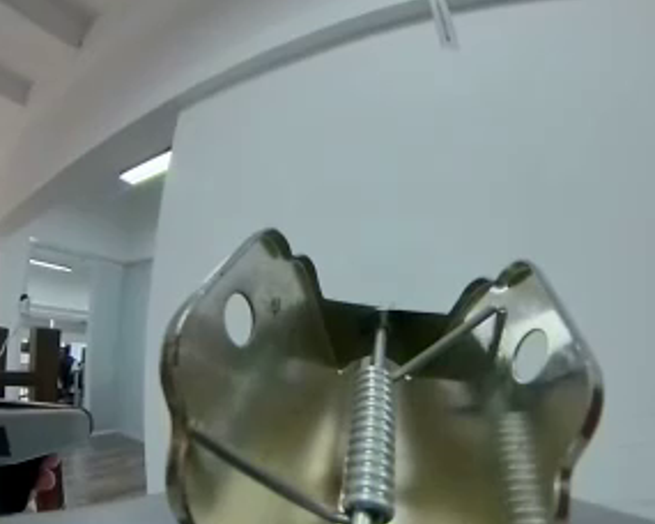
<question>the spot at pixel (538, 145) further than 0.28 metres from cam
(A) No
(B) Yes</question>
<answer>B</answer>
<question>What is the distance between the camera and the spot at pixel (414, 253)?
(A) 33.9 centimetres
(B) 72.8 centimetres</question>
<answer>B</answer>
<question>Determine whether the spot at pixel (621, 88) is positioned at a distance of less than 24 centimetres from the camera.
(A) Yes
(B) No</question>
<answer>B</answer>
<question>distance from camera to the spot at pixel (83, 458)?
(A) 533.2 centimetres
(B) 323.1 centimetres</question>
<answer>B</answer>
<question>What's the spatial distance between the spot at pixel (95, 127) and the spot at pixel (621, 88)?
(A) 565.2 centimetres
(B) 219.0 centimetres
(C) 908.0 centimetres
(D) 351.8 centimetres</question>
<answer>B</answer>
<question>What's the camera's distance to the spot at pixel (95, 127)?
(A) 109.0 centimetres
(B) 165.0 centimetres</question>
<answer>B</answer>
